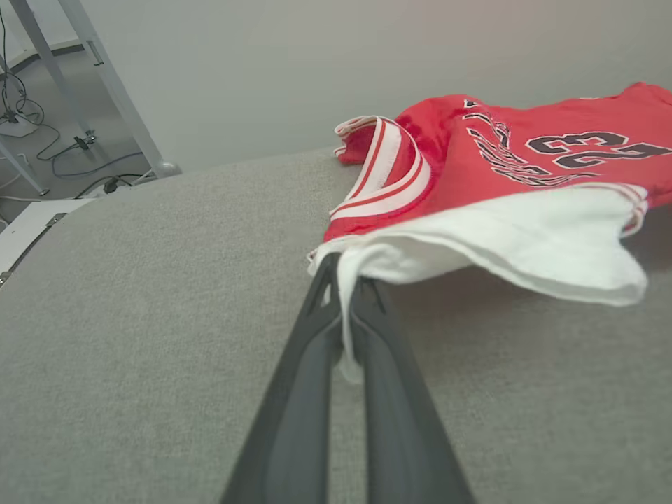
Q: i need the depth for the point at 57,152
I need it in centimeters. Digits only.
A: 131.0
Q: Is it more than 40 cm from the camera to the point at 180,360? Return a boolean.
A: False
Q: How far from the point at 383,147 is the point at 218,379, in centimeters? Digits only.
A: 20.8
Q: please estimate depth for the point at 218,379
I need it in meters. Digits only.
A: 0.202
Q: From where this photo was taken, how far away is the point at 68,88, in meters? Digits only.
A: 1.218
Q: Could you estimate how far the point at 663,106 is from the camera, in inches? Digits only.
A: 13.5
